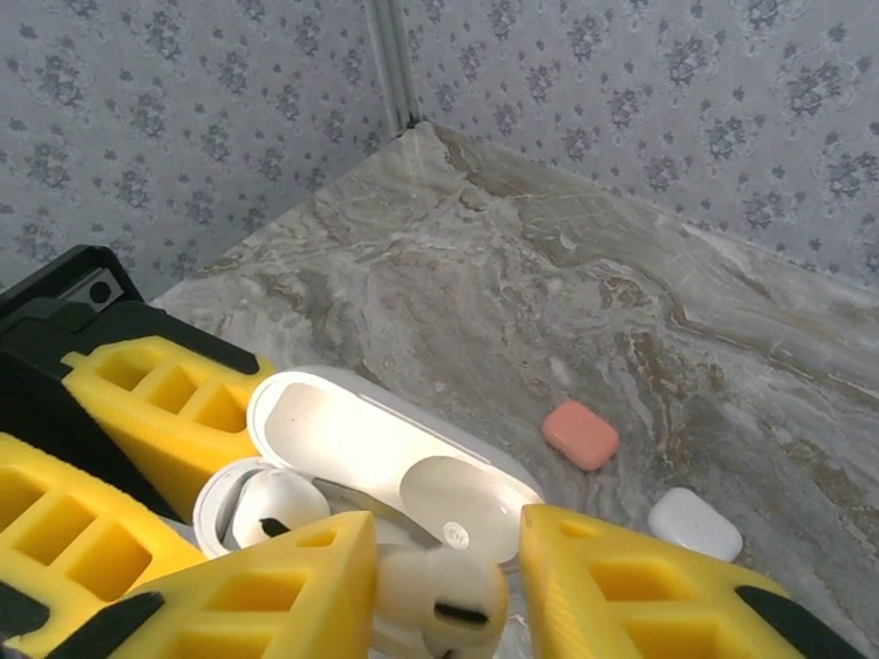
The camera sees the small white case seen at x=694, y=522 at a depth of 38cm.
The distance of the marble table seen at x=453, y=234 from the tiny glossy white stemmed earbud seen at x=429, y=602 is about 58cm.
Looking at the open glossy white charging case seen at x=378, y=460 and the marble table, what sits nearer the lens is the open glossy white charging case.
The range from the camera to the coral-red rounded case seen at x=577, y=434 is 44cm.
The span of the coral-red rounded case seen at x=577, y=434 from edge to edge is 4cm.
